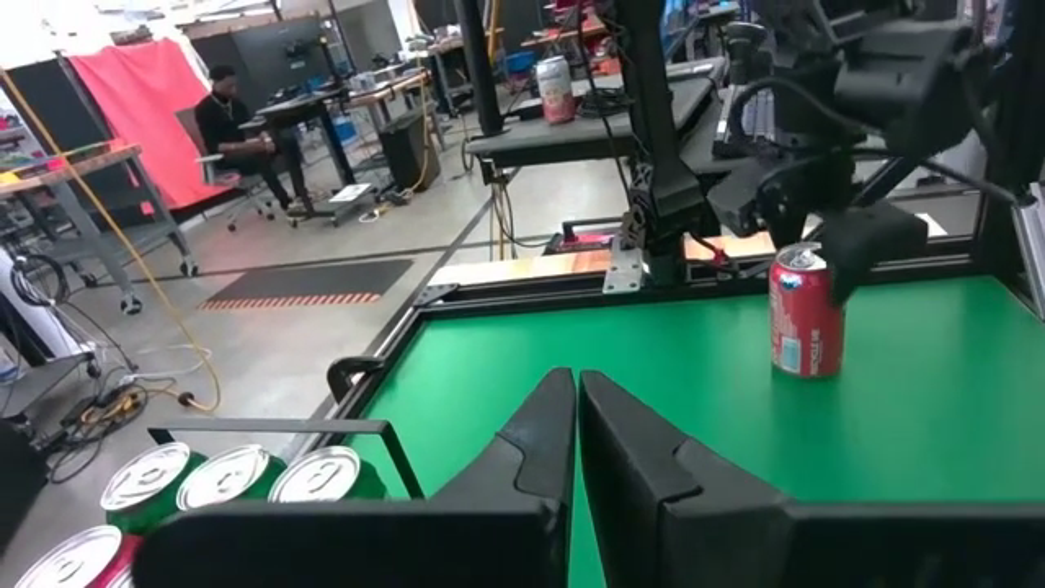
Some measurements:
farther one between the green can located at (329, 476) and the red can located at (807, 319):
red can
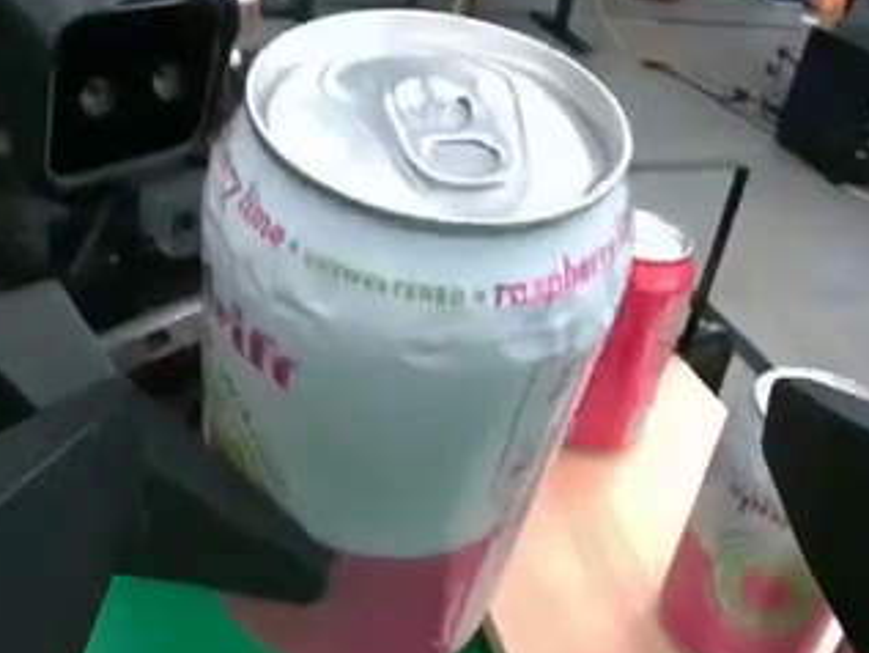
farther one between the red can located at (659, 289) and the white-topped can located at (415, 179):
red can
